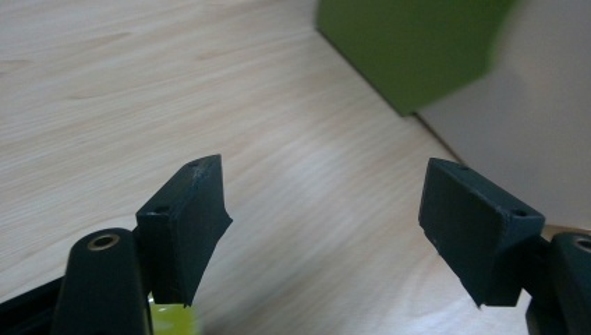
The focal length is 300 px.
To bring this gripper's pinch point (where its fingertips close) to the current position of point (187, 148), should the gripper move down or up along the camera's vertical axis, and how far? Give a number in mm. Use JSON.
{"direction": "up", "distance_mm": 20}

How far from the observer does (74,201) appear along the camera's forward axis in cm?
16.8

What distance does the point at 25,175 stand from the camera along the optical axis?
17.4cm

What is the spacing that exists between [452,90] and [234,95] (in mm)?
143

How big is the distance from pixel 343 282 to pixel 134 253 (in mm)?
121

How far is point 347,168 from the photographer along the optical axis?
196 mm

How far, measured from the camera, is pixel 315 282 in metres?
0.16

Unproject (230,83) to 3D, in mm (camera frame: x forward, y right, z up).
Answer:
(225, -48, 63)

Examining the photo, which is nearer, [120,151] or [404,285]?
[404,285]

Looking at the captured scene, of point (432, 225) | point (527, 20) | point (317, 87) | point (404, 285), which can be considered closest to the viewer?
point (432, 225)

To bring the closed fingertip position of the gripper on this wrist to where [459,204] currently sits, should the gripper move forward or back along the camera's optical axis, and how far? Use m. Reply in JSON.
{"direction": "back", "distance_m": 0.030}

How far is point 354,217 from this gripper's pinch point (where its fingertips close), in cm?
7.3

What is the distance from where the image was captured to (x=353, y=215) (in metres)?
0.18

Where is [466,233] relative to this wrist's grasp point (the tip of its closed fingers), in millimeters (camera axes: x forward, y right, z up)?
(-33, 36, -10)

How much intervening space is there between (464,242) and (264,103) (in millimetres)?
167

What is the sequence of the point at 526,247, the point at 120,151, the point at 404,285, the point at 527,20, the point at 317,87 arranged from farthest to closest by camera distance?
the point at 317,87 > the point at 120,151 > the point at 404,285 > the point at 527,20 > the point at 526,247

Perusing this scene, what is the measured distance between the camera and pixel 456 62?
168 mm

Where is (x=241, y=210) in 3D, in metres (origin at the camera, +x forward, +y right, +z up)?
(0.175, -0.031, -0.024)

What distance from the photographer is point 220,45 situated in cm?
24.6

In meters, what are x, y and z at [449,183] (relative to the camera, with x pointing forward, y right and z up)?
(0.087, 0.045, -0.005)

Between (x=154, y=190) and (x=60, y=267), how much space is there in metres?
0.06

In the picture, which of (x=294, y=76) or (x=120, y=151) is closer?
(x=120, y=151)

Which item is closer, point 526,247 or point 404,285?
point 526,247

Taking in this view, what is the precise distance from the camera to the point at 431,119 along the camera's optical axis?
0.21m

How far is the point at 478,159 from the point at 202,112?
0.603 ft

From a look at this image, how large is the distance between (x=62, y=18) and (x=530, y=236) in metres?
0.33

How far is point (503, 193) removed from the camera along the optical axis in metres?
0.08
